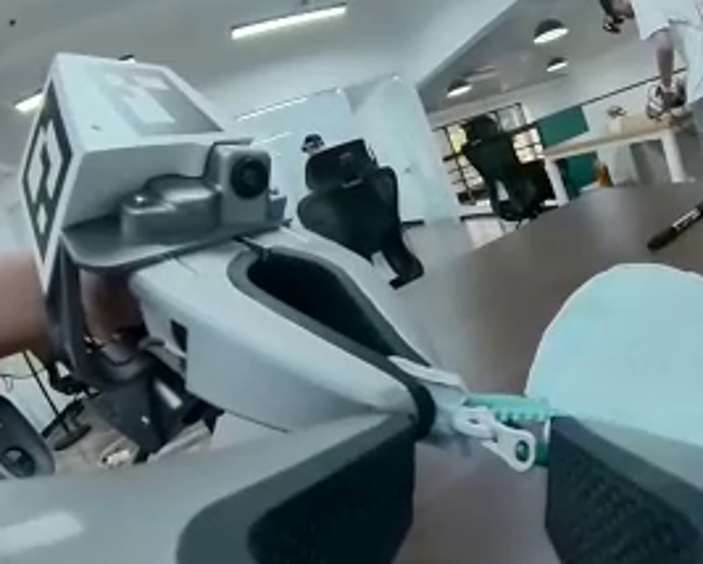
From where this photo was taken, how far away is the spot at (296, 46)? (Unit: meters)
=> 4.70
what depth is the spot at (433, 515) at
(Unit: meters)
=> 0.21
Kindly provide the distance between the spot at (296, 46) and the spot at (277, 3). (Unit: meters)
=> 0.60
When you look at this picture and think about how far things are from the camera, which would you say is nearer, the spot at (277, 3) or the spot at (517, 167)?
=> spot at (517, 167)
Is the spot at (198, 349) farther from the camera than the spot at (591, 162), or is it the other way around?
=> spot at (591, 162)
If I'm looking through this camera, how far away is the spot at (414, 375)? (Unit: meters)
=> 0.12
